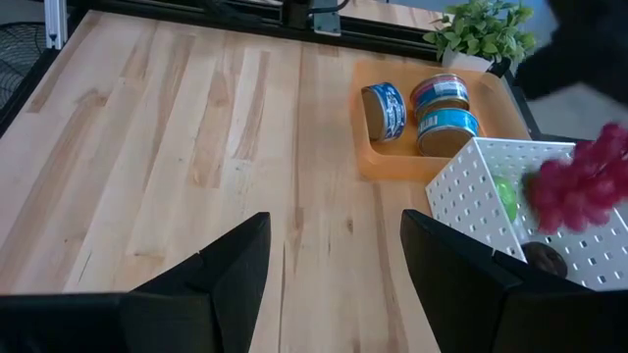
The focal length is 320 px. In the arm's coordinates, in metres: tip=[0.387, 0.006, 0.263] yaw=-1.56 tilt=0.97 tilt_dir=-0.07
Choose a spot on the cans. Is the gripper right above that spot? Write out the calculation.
Cans: pixel (423, 108)
Where the gripper would land: (291, 338)
Offset right in the image ≈ 0.182 m
Offset up in the image ≈ 0.308 m
Image right, in the arm's axes = (cos(yaw), sin(yaw)) = (cos(-1.56), sin(-1.56)) = (0.011, -1.000)
Image up, in the arm's axes = (-sin(yaw), cos(yaw)) = (1.000, 0.011)
Move = offset right × image right + offset up × image up = 0.182 × (0.011, -1.000) + 0.308 × (1.000, 0.011) = (0.310, -0.179) m
New position = tip + move = (0.387, 0.006) + (0.310, -0.179) = (0.697, -0.173) m
Distance to move = √(0.310² + (-0.179)²) = 0.358 m
Lined up (within 0.02 m)? 0.358 ≥ 0.02, so no
